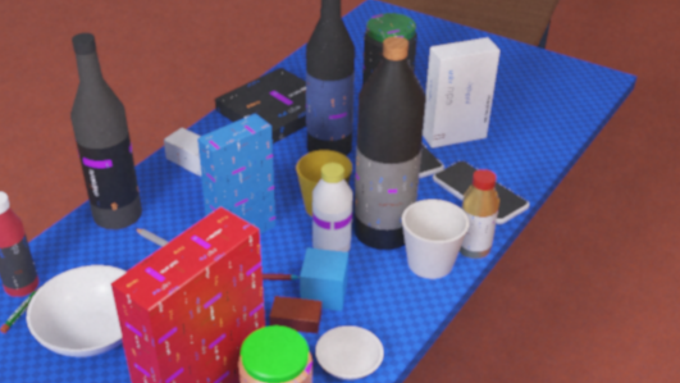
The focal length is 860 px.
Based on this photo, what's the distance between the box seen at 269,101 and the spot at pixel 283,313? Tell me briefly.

Just about 0.50 meters.

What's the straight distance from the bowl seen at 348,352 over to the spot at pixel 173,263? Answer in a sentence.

My estimate is 0.30 meters.

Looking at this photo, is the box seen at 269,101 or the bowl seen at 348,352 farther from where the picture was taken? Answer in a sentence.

The farther one is the box.

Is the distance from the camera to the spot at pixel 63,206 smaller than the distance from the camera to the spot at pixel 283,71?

no

